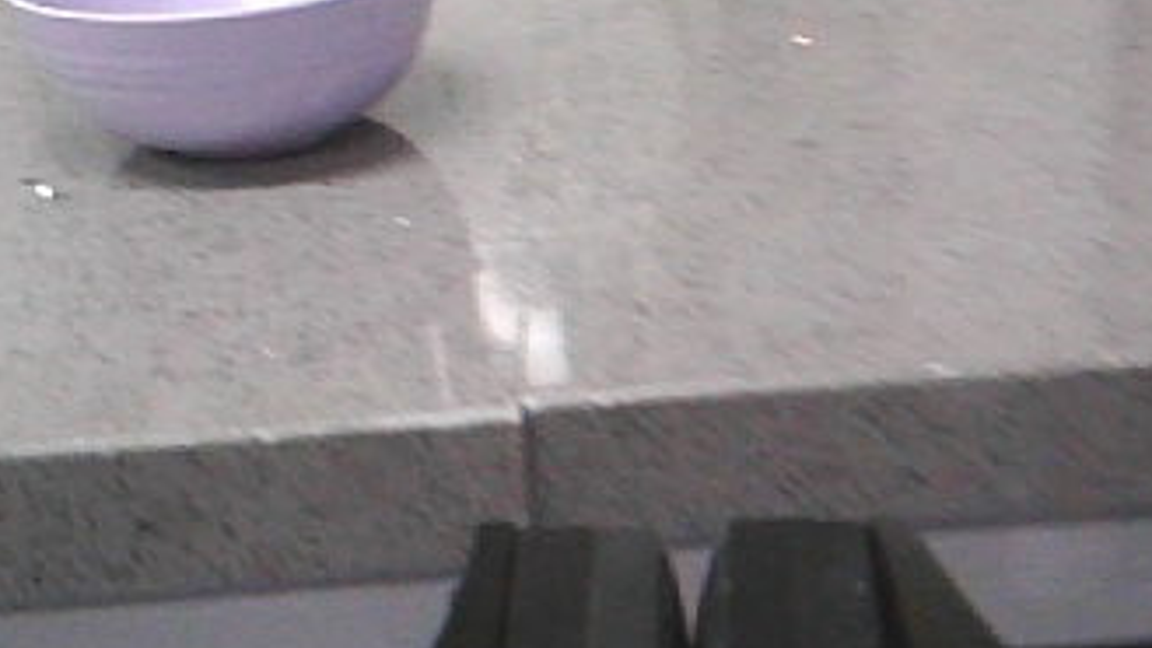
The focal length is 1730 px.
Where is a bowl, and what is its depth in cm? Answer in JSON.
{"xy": [250, 29], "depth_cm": 49.5}
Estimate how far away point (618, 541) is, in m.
0.11
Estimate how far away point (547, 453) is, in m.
0.40
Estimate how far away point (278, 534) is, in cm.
40.0
